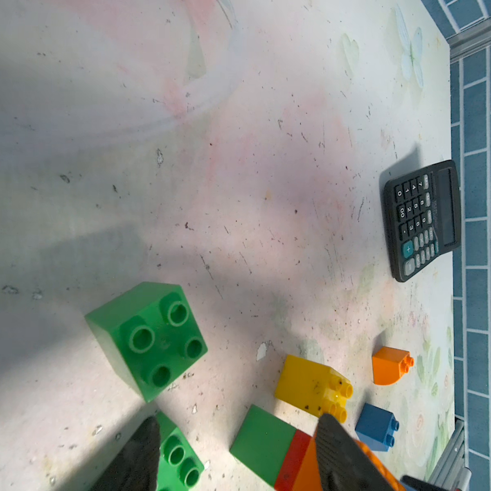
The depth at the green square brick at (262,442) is 6.8 inches.
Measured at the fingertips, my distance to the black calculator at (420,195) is 14.4 inches.
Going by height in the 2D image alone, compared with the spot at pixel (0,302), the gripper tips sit lower.
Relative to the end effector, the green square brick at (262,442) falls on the right.
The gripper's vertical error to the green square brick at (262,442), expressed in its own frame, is 3.3 inches down.
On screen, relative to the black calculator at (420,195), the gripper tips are lower.
